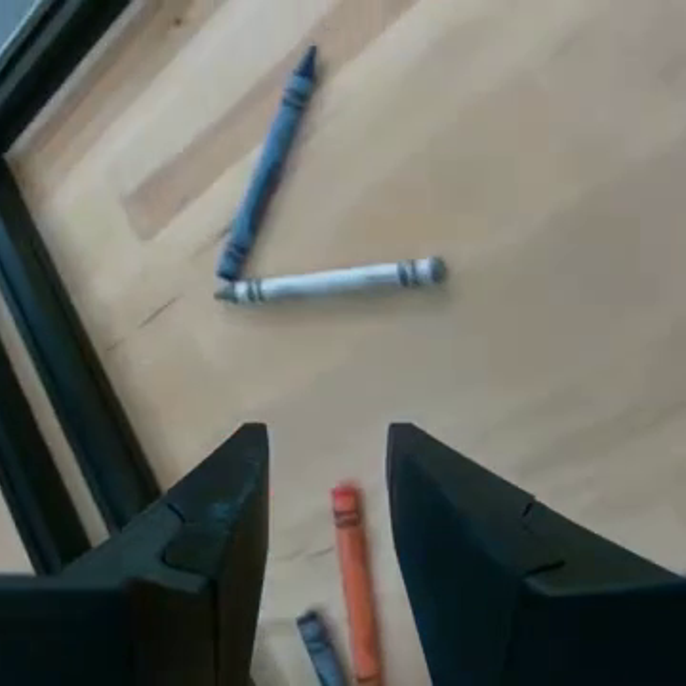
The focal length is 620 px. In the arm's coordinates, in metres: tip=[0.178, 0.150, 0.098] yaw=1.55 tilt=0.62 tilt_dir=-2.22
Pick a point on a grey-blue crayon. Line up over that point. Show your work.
Grey-blue crayon: at (302, 82)
Spot straight below the gripper: (476, 404)
Gap right in the picture: about -0.059 m
Gap up in the picture: about 0.117 m
Picture right, in the arm's axes = (cos(yaw), sin(yaw)) = (cos(1.55), sin(1.55)) = (0.021, 1.000)
Picture up, in the arm's axes = (-sin(yaw), cos(yaw)) = (-1.000, 0.021)
Move = gap right * picture right + gap up * picture up = -0.059 * (0.021, 1.000) + 0.117 * (-1.000, 0.021) = (-0.118, -0.057) m
New position = tip + move = (0.178, 0.150) + (-0.118, -0.057) = (0.060, 0.093) m
Distance to move = sqrt((-0.118)^2 + (-0.057)^2) = 0.131 m
Lined up before the move (within 0.02 m)? 0.131 >= 0.02, so no
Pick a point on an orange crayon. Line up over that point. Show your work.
Orange crayon: at (347, 517)
Spot straight below the gripper: (476, 404)
Gap right in the picture: about -0.046 m
Gap up in the picture: about -0.044 m
Picture right, in the arm's axes = (cos(yaw), sin(yaw)) = (cos(1.55), sin(1.55)) = (0.021, 1.000)
Picture up, in the arm's axes = (-sin(yaw), cos(yaw)) = (-1.000, 0.021)
Move = gap right * picture right + gap up * picture up = -0.046 * (0.021, 1.000) + (-0.044) * (-1.000, 0.021) = (0.043, -0.047) m
New position = tip + move = (0.178, 0.150) + (0.043, -0.047) = (0.221, 0.103) m
Distance to move = sqrt(0.043^2 + (-0.047)^2) = 0.064 m
Lined up before the move (within 0.02 m)? 0.064 >= 0.02, so no
